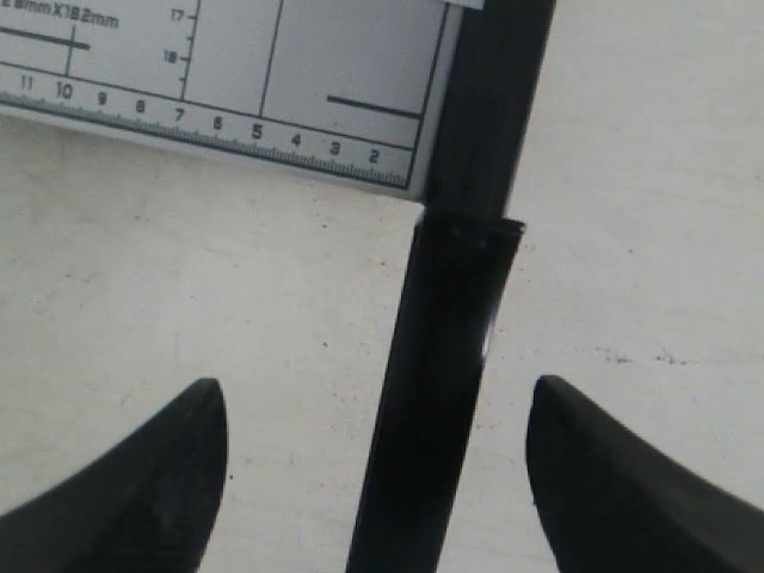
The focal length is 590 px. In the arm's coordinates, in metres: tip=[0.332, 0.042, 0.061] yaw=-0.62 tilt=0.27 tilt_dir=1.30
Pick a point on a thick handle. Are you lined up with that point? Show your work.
Thick handle: pixel (436, 407)
Going straight down, the gripper lands at: (377, 416)
Gap right in the picture: about 0.012 m
Gap up in the picture: about 0.005 m
Picture right, in the arm's axes = (cos(yaw), sin(yaw)) = (cos(-0.62), sin(-0.62)) = (0.814, -0.581)
Picture up, in the arm's axes = (-sin(yaw), cos(yaw)) = (0.581, 0.814)
Move = gap right * picture right + gap up * picture up = 0.012 * (0.814, -0.581) + 0.005 * (0.581, 0.814) = (0.013, -0.003) m
New position = tip + move = (0.332, 0.042) + (0.013, -0.003) = (0.345, 0.039) m
Length of the move = sqrt(0.013^2 + (-0.003)^2) = 0.013 m
Lined up (within 0.02 m)? 0.013 < 0.02, so yes
